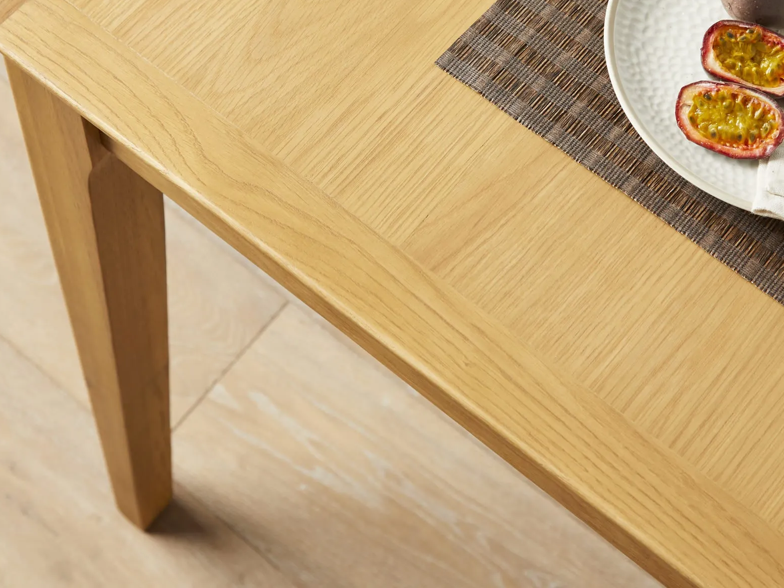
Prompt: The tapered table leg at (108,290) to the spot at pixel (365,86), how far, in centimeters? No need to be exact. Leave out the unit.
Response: 40

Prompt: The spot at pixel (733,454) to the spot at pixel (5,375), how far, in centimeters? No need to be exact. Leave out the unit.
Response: 118

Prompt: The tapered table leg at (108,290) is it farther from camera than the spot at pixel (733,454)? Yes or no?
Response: yes

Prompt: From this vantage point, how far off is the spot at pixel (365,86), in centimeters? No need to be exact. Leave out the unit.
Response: 146

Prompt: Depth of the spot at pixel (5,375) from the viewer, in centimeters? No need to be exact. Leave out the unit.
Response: 226

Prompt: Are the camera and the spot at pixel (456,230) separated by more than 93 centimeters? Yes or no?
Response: yes

